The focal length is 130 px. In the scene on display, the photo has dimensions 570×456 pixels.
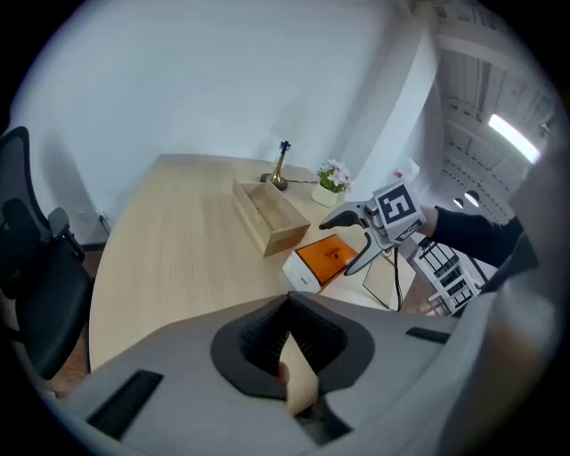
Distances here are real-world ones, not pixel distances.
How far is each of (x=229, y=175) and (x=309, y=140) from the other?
1.856ft

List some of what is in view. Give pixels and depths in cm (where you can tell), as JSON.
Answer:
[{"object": "pack", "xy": [331, 257], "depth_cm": 24.3}, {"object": "container", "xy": [266, 217]}]

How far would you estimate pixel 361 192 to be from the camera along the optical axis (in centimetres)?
102.6

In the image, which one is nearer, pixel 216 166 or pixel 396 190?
pixel 396 190

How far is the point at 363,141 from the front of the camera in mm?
770

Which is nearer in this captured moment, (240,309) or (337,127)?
(240,309)

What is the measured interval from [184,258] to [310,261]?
231 millimetres

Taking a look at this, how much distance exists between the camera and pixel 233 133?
554 mm

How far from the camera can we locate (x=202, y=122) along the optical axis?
45.4 cm

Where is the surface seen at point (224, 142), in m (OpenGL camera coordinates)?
(-0.300, 0.418, -0.567)

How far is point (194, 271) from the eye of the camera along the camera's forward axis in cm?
20.7

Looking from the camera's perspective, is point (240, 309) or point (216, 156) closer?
point (240, 309)

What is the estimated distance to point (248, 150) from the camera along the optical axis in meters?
0.646

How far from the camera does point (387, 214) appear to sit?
187 mm

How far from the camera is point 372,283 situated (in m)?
0.322

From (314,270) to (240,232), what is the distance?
192mm

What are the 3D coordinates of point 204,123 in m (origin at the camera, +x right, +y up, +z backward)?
(-0.367, 0.471, -0.461)

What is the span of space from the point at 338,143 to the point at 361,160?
0.200 m
